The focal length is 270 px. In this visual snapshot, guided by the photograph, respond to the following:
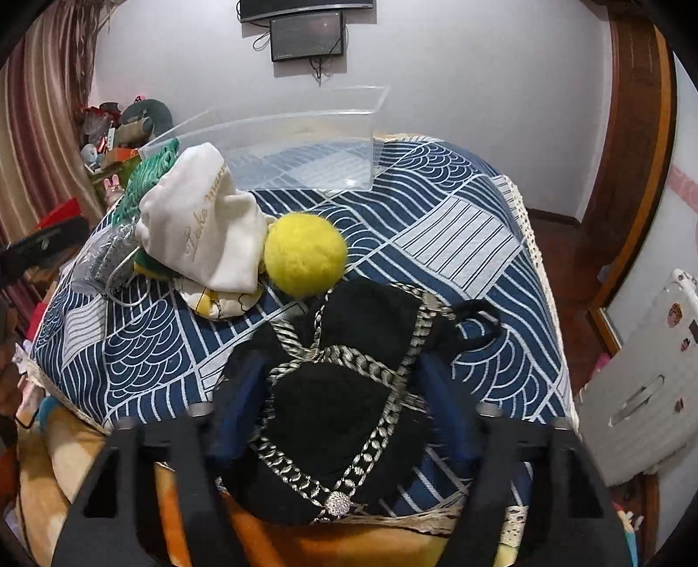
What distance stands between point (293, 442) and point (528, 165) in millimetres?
2065

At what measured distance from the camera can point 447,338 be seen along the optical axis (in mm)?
109

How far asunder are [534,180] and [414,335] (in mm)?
2077

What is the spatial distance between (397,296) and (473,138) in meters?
1.756

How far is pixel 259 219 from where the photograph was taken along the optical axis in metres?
0.165

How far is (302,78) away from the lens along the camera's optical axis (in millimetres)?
1215

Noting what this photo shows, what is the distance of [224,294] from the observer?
0.481 feet

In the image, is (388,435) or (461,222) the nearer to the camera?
(388,435)

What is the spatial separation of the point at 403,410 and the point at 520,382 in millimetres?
74

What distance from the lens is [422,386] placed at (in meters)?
0.092

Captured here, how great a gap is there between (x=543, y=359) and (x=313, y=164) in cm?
21.7

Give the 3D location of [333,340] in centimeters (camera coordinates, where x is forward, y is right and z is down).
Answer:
(10.2, -0.6, 2.1)

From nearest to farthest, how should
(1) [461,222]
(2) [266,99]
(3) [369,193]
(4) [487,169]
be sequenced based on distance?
(1) [461,222]
(3) [369,193]
(4) [487,169]
(2) [266,99]

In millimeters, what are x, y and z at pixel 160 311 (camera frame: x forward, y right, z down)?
(163, -137, 20)

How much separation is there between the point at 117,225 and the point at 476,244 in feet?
0.940

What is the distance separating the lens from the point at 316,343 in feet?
0.347

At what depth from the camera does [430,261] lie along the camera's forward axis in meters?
0.171

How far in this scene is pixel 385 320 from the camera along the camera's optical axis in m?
0.105

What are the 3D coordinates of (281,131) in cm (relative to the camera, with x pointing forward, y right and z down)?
(18.8, -5.3, -12.1)

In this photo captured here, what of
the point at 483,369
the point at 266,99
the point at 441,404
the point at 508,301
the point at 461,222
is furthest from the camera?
the point at 266,99

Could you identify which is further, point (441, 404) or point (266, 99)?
point (266, 99)

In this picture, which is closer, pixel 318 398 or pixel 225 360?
pixel 318 398

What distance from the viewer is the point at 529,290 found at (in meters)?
0.145
